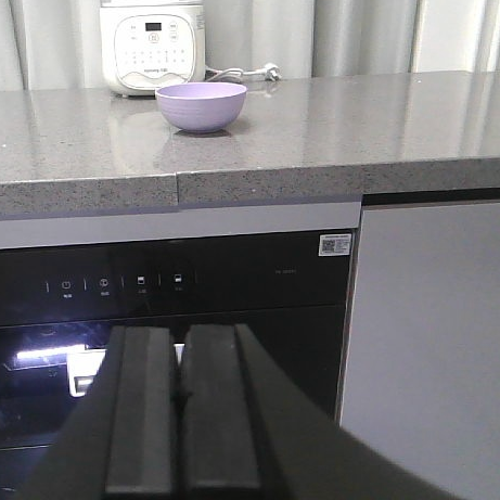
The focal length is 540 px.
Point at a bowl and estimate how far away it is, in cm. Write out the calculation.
Position in the image: (196, 106)
Edge pixels: (159, 107), (241, 107)
Size in the image = 241 − 159 = 82 px
Real size ≈ 11.6 cm
Depth = focal length × real size / size in the image = 540 × 11.6 / 82 = 76.4 cm
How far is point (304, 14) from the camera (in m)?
1.187
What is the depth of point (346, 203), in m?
0.671
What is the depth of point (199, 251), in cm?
68.5
